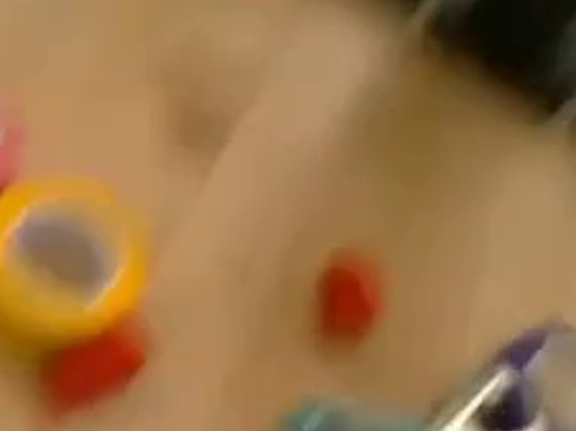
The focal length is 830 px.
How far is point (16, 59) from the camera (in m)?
0.356
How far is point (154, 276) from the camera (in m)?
0.333
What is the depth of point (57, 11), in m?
0.379
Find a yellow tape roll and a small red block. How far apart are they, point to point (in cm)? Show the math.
Yellow tape roll: pixel (52, 251), depth ≈ 30.3 cm
Small red block: pixel (93, 368), depth ≈ 28.6 cm
Offset across the image ≈ 4.6 cm
Depth offset = 30.3 − 28.6 = 1.7 cm
Total distance = √(offset across the image² + depth offset²) = √(4.6² + 1.7²) = 4.9 cm
